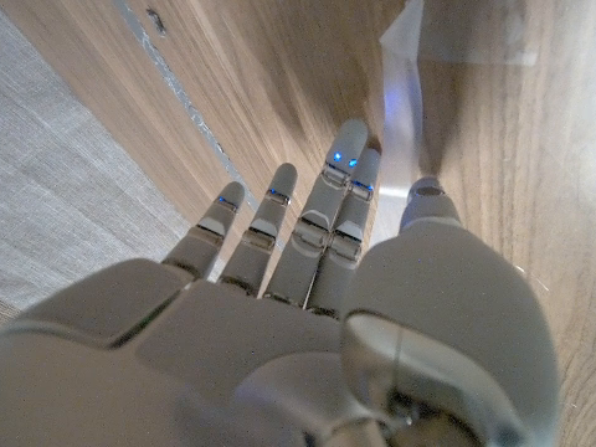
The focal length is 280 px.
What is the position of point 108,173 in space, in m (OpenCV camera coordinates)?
(-0.284, -0.069, 0.445)

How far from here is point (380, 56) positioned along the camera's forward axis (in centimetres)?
12.4

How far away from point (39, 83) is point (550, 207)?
539 mm

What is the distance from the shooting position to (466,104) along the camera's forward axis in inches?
4.52

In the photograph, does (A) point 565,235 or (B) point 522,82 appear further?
(A) point 565,235

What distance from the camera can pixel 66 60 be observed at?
342 mm

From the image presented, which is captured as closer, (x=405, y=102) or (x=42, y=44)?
(x=405, y=102)

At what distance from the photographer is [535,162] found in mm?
112

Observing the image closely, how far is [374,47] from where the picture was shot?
0.123 meters

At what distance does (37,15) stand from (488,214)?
43.9 cm

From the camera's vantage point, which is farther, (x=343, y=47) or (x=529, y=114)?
(x=343, y=47)

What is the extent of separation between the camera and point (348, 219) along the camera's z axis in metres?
0.124

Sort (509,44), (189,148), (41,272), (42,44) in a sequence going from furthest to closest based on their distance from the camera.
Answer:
(41,272) > (42,44) > (189,148) > (509,44)

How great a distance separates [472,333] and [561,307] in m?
0.170

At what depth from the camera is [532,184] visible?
119 mm

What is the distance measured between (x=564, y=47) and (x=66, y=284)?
547 mm

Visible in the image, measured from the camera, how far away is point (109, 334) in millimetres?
57

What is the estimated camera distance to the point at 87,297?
0.065m

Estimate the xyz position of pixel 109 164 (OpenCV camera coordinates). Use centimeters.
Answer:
(-28.2, -8.2, 44.5)

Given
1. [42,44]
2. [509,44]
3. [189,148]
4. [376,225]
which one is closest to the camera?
[509,44]

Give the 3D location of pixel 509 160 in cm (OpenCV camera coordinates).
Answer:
(9.6, -2.6, 11.8)

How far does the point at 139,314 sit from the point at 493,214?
161mm

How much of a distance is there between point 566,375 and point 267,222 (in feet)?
0.828
